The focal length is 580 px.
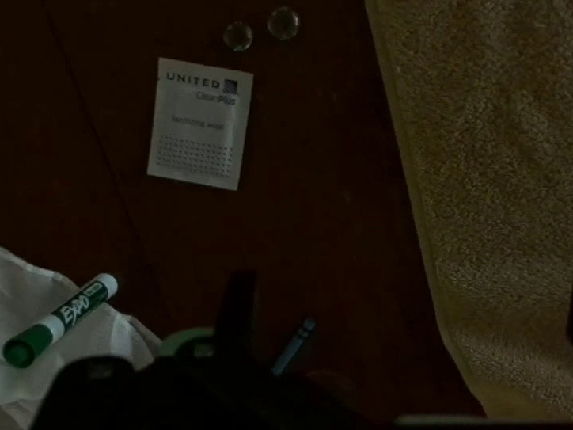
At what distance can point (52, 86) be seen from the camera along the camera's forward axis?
16.10 inches

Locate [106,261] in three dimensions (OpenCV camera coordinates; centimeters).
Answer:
(-13.2, 3.4, 43.1)

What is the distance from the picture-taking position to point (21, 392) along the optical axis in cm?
43.0

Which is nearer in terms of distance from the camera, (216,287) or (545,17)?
(545,17)

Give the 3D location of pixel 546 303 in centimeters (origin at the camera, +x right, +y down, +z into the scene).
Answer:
(17.6, 6.0, 38.6)

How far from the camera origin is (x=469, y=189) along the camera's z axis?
38.2cm

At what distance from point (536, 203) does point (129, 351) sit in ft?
1.010

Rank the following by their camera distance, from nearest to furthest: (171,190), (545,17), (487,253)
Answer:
(545,17) → (487,253) → (171,190)

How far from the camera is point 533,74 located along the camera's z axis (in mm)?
362

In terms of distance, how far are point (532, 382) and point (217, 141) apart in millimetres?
270

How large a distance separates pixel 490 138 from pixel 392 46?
0.087 meters

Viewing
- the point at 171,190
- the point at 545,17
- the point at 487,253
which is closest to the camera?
the point at 545,17

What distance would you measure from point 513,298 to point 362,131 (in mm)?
153

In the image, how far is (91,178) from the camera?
42.0 centimetres

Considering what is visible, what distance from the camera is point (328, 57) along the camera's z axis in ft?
1.253

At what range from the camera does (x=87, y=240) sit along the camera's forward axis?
43.0cm

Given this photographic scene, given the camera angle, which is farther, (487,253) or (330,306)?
(330,306)

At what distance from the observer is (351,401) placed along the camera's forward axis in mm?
430

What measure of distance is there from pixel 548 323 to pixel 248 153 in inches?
9.23

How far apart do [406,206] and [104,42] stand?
23.3 centimetres

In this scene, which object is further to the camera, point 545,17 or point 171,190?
point 171,190

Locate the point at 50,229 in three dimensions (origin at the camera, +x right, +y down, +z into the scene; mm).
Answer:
(-172, 10, 431)

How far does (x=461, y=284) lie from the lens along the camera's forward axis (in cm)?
39.5
